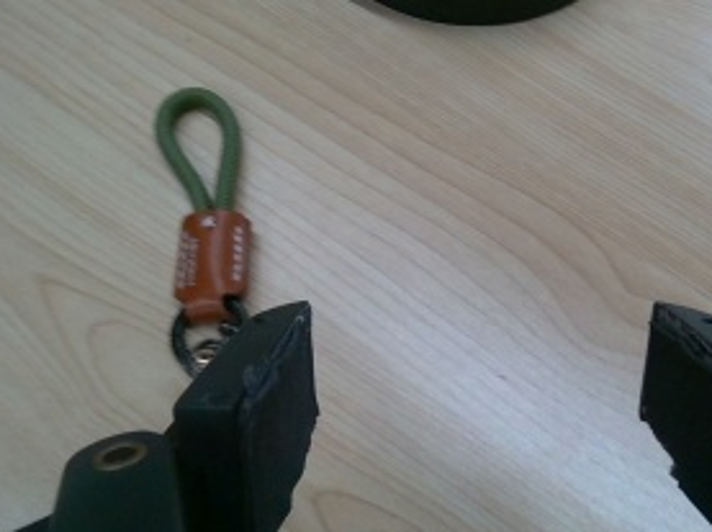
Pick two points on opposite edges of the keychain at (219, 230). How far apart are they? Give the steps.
True span ≈ 2.4 cm
Endpoints: (180, 233), (250, 228)
Span in the image = √((250 − 180)² + (233 − 228)²) = 70 px
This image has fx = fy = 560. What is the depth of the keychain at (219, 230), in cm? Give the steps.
Distance = focal length × true span / span in the image = 560 × 2.4 / 70 = 19.2 cm
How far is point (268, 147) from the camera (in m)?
0.224
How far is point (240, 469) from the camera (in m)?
0.067
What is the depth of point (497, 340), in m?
0.194
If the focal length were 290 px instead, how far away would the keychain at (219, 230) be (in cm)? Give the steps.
Distance = focal length × true span / span in the image = 290 × 2.4 / 70 = 9.9 cm
